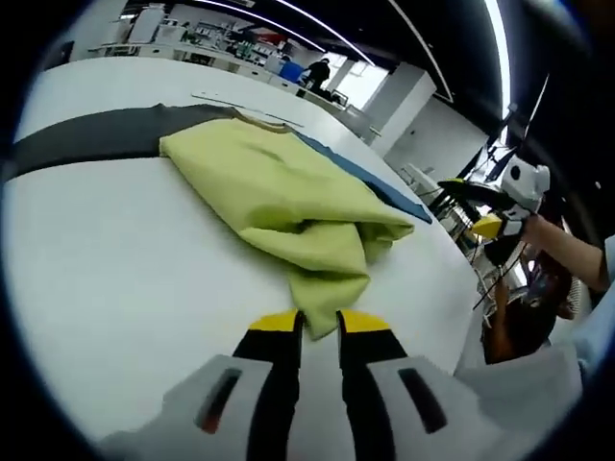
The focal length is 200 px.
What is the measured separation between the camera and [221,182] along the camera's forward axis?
136mm

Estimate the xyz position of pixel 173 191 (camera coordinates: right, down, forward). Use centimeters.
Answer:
(-11.3, -2.7, 12.8)

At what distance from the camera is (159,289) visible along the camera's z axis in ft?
0.263

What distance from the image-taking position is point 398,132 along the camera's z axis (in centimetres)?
398.2

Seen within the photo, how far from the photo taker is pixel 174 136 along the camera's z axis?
157 mm

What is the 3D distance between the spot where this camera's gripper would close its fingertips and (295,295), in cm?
1.3

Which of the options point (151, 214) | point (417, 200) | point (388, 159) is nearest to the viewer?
point (151, 214)

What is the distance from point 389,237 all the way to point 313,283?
10.2cm

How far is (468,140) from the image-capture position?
135.57 inches

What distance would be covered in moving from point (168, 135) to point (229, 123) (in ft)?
0.387

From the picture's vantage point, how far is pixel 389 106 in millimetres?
3559

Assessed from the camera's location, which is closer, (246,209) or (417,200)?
(246,209)

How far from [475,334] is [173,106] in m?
0.630

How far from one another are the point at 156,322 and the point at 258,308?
62 mm

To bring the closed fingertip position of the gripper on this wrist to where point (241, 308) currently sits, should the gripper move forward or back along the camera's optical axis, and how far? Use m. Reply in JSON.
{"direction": "back", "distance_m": 0.021}

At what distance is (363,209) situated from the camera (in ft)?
0.567

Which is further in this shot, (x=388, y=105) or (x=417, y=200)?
(x=388, y=105)

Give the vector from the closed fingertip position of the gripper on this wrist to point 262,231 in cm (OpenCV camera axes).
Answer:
(-3.5, -4.6, 1.2)

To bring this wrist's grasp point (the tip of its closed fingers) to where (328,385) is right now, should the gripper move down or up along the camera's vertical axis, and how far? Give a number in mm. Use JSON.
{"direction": "down", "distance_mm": 45}

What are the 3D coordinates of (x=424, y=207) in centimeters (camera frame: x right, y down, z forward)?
(35.4, -5.9, 60.4)

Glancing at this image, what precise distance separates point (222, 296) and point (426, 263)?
30.5 centimetres

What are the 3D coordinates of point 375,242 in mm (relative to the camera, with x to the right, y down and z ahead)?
(59, 17, 200)

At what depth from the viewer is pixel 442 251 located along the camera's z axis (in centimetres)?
40.7

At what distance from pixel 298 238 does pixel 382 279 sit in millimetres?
108

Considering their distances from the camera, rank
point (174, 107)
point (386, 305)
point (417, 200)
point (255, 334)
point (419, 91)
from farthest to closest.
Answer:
point (419, 91)
point (417, 200)
point (174, 107)
point (386, 305)
point (255, 334)

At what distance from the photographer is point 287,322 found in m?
0.089

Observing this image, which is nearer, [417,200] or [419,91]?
[417,200]
